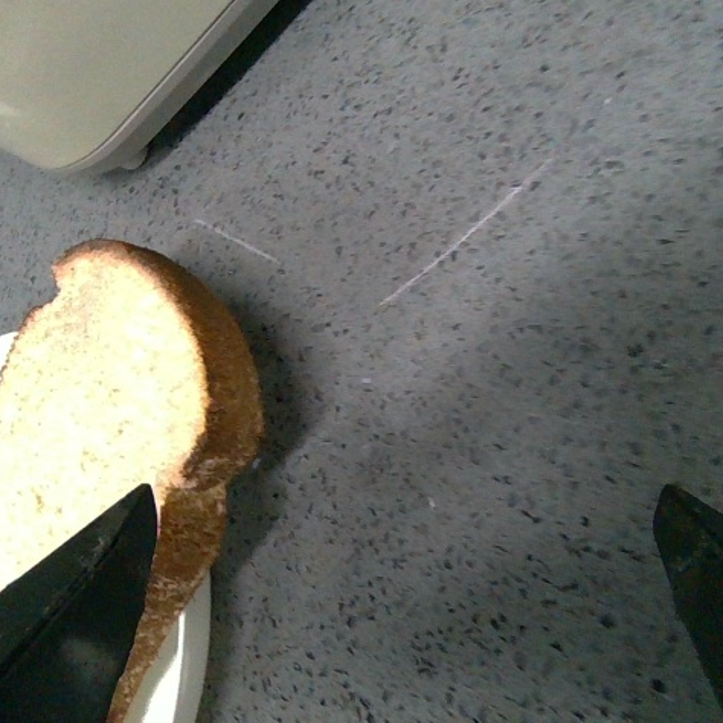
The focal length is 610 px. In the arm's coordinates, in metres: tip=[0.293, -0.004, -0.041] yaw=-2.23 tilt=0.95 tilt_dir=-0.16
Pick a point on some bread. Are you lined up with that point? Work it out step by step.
Bread: at (127, 388)
Where the gripper would land if lowered straight down: (487, 510)
Offset right in the image ~ -0.079 m
Offset up in the image ~ 0.029 m
Image right, in the arm's axes = (cos(yaw), sin(yaw)) = (cos(-2.23), sin(-2.23)) = (-0.612, -0.790)
Image up, in the arm's axes = (-sin(yaw), cos(yaw)) = (0.790, -0.612)
Move = offset right * image right + offset up * image up = -0.079 * (-0.612, -0.790) + 0.029 * (0.790, -0.612) = (0.071, 0.045) m
Target = tip + move = (0.293, -0.004) + (0.071, 0.045) = (0.364, 0.041) m
Length of the move = sqrt(0.071**2 + 0.045**2) = 0.084 m
Lined up (within 0.02 m)? 0.084 >= 0.02, so no
